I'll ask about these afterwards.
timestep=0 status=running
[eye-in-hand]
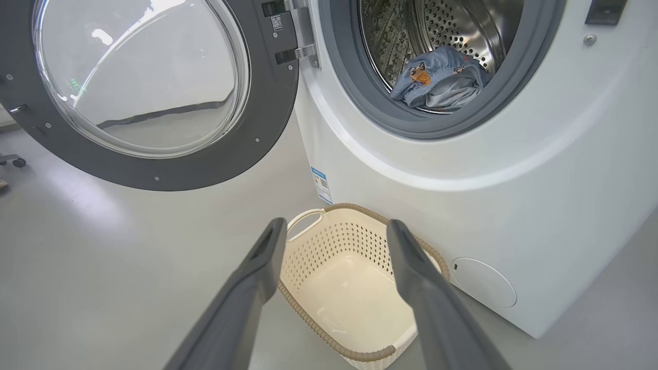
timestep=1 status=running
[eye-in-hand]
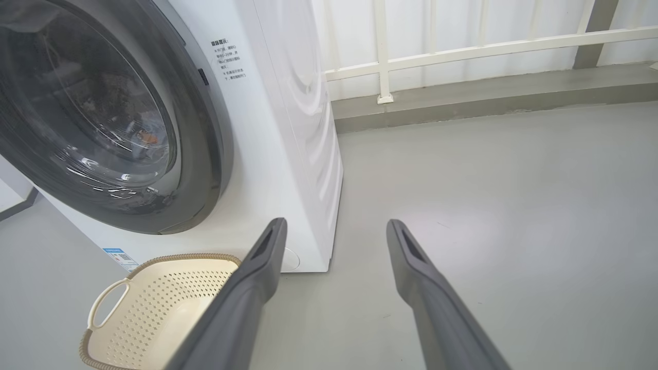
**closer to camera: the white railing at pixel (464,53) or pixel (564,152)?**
Closer: pixel (564,152)

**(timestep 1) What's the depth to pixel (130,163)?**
48.7 centimeters, roughly.

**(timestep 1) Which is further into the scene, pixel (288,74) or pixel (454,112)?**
Pixel (454,112) lies farther out.

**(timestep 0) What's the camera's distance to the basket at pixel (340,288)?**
Approximately 52.2 centimeters.

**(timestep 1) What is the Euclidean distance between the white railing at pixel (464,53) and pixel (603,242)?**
Close to 85.0 centimeters.

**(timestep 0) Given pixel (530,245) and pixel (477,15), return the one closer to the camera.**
Should be pixel (530,245).

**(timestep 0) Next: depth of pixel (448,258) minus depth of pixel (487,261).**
About 6.3 centimeters.

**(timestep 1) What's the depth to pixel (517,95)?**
Looks like 94.0 centimeters.

